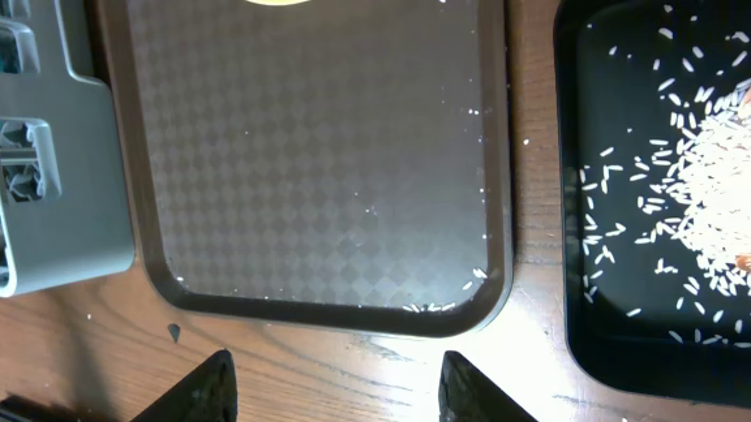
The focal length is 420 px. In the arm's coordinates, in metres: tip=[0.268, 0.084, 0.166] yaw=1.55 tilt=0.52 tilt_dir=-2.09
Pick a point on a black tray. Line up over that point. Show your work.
Black tray: pixel (627, 352)
Where the gripper would land: (468, 244)
Offset right in the picture ≈ 0.084 m
Offset up in the picture ≈ -0.047 m
Picture right, in the arm's axes = (cos(yaw), sin(yaw)) = (cos(1.55), sin(1.55)) = (0.021, 1.000)
Picture up, in the arm's axes = (-sin(yaw), cos(yaw)) = (-1.000, 0.021)
Move = offset right × picture right + offset up × picture up = 0.084 × (0.021, 1.000) + (-0.047) × (-1.000, 0.021) = (0.049, 0.083) m
Goal = tip + move = (0.268, 0.084) + (0.049, 0.083) = (0.317, 0.167) m
Length of the move = √(0.049² + 0.083²) = 0.096 m
Lined up already (within 0.02 m)? 0.096 ≥ 0.02, so no
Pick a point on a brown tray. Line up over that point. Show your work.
Brown tray: pixel (312, 111)
Where the gripper would land: (468, 244)
Offset right in the picture ≈ -0.105 m
Offset up in the picture ≈ 0.079 m
Picture right, in the arm's axes = (cos(yaw), sin(yaw)) = (cos(1.55), sin(1.55)) = (0.021, 1.000)
Picture up, in the arm's axes = (-sin(yaw), cos(yaw)) = (-1.000, 0.021)
Move = offset right × picture right + offset up × picture up = -0.105 × (0.021, 1.000) + 0.079 × (-1.000, 0.021) = (-0.081, -0.103) m
Goal = tip + move = (0.268, 0.084) + (-0.081, -0.103) = (0.187, -0.019) m
Length of the move = √((-0.081)² + (-0.103)²) = 0.131 m
Lined up already (within 0.02 m)? 0.131 ≥ 0.02, so no
